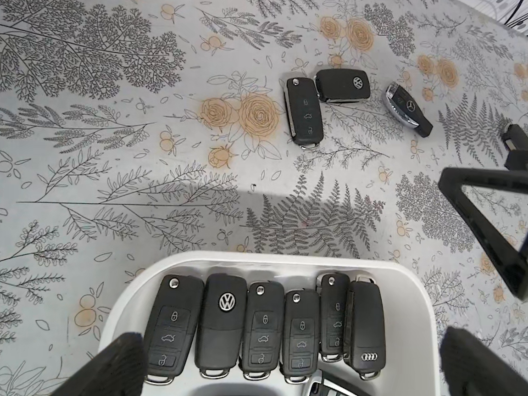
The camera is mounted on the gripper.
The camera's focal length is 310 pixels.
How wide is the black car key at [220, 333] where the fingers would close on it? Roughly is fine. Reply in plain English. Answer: For the black car key at [220, 333], the width is 3 centimeters.
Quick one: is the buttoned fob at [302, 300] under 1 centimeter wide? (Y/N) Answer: N.
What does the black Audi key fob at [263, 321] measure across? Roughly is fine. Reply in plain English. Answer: To grasp the black Audi key fob at [263, 321], the gripper must open about 3 centimeters.
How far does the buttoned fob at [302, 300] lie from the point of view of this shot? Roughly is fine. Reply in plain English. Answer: Measured from the camera, the buttoned fob at [302, 300] is 27 centimeters away.
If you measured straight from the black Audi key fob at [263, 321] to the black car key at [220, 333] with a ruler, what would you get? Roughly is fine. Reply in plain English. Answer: The segment joining the black Audi key fob at [263, 321] and the black car key at [220, 333] has a length of 3 centimeters.
